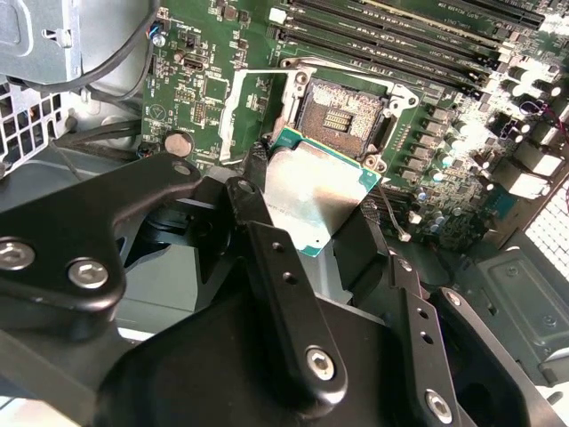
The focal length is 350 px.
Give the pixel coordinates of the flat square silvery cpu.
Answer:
(316, 191)

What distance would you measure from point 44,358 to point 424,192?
0.930ft

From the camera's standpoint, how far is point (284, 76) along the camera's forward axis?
24.6 cm

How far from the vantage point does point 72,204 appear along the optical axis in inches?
3.02

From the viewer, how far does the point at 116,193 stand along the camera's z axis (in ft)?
0.282

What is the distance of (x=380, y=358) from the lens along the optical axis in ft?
0.267

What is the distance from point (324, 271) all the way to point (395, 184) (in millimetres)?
96

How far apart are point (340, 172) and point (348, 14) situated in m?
0.135

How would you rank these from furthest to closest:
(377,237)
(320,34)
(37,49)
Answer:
(320,34) > (37,49) > (377,237)

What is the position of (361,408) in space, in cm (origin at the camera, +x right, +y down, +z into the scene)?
(1.5, 3.8, 6.7)

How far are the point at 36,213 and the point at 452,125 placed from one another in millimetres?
272

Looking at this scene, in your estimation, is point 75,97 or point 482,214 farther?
point 482,214

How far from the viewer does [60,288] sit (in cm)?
5.9

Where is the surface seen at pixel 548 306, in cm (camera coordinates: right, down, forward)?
(17.2, 6.2, 22.6)

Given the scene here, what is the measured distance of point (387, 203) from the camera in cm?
28.1

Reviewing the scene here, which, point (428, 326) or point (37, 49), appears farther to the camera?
point (37, 49)

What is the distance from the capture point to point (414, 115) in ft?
0.853

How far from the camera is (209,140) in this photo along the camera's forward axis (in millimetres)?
274
